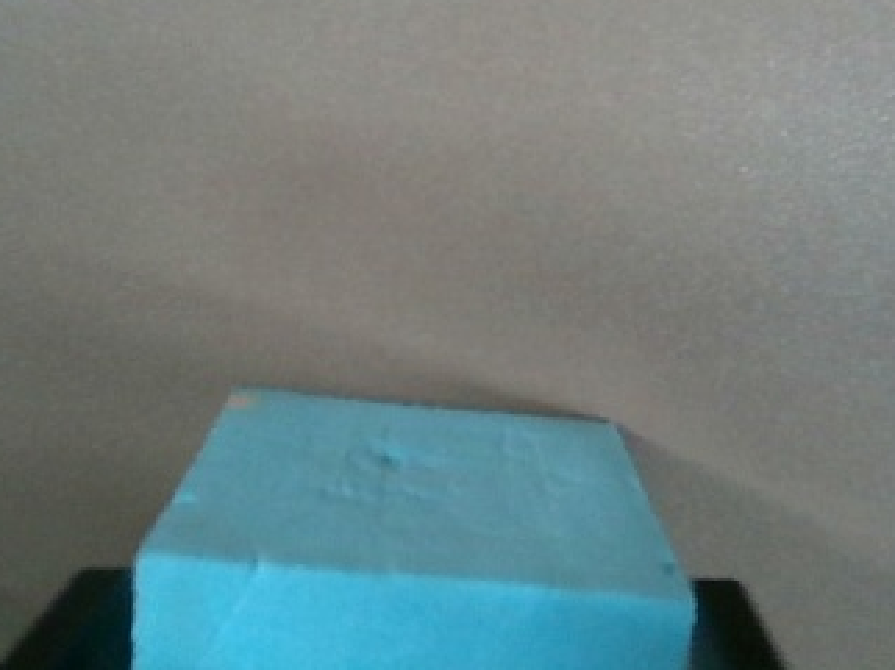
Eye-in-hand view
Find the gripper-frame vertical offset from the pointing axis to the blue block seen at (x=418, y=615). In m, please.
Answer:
up: 0.025 m
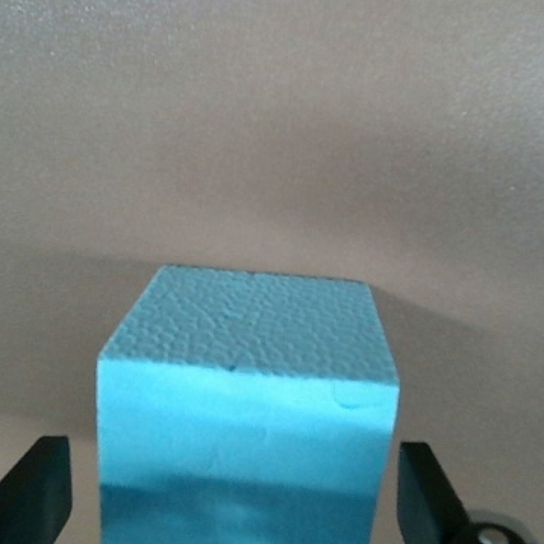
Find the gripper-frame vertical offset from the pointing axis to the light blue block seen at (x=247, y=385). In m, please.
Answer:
up: 0.041 m
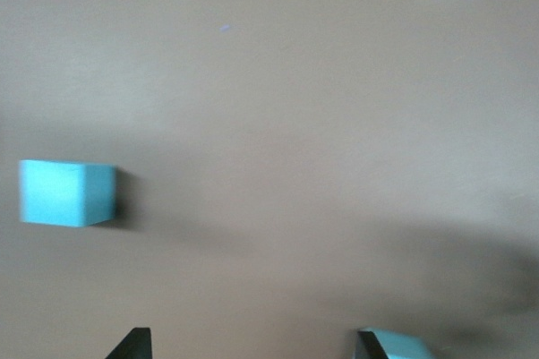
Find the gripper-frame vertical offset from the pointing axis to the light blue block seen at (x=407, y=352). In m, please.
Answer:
down: 0.095 m
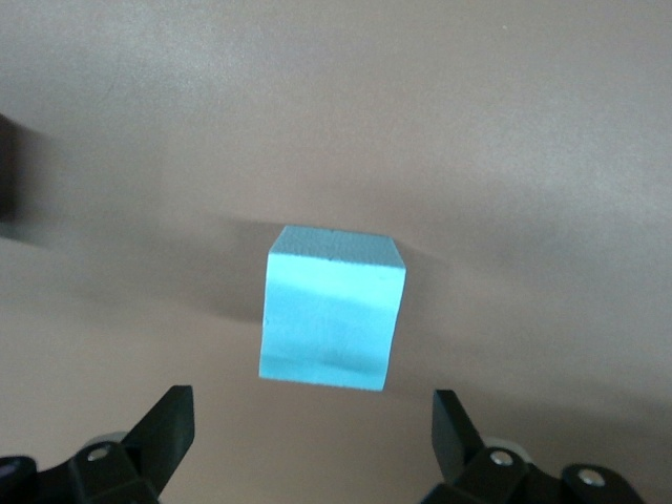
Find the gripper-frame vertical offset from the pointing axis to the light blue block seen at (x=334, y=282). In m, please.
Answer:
up: 0.050 m
